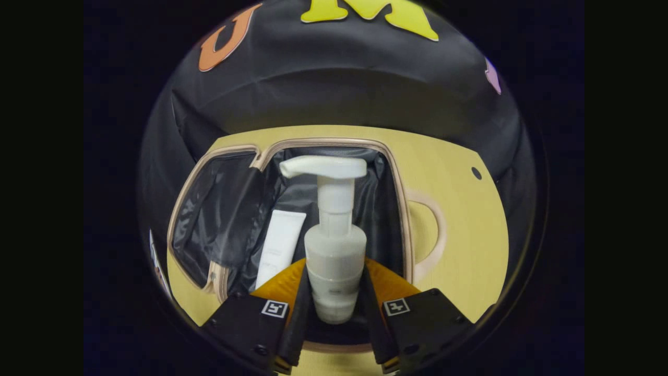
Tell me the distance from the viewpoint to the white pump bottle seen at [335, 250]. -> 91 millimeters
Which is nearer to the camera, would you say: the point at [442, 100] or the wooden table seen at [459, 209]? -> the wooden table seen at [459, 209]
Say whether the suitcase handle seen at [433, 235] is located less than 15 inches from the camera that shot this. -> yes
